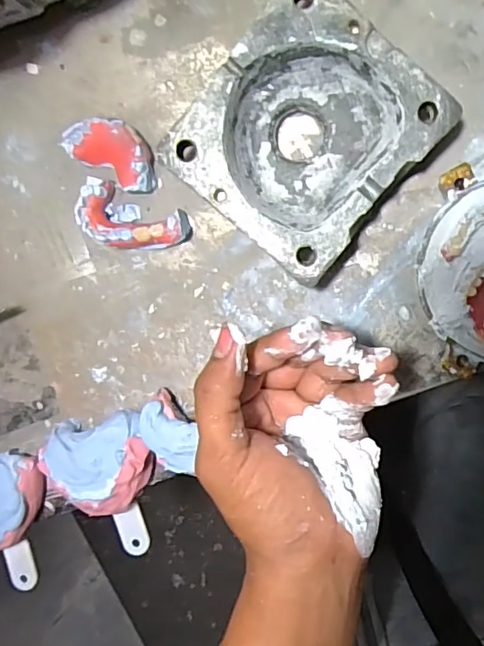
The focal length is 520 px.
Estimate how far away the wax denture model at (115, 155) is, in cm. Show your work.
Edge pixels: (65, 130), (156, 188)
Physical size ≈ 6.7 cm
Size in the image = √((156 - 65)² + (188 - 130)²) = 108 px
Distance = focal length × physical size / size in the image = 520 × 6.7 / 108 = 32.3 cm
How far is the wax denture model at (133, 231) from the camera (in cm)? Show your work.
Edge pixels: (80, 192), (190, 238)
Physical size ≈ 7.5 cm
Size in the image = √((190 - 80)² + (238 - 192)²) = 119 px
Distance = focal length × physical size / size in the image = 520 × 7.5 / 119 = 32.8 cm
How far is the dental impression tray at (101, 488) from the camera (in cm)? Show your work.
Edge pixels: (129, 411), (129, 554)
Physical size ≈ 9.6 cm
Size in the image = 554 - 411 = 143 px
Distance = focal length × physical size / size in the image = 520 × 9.6 / 143 = 34.9 cm
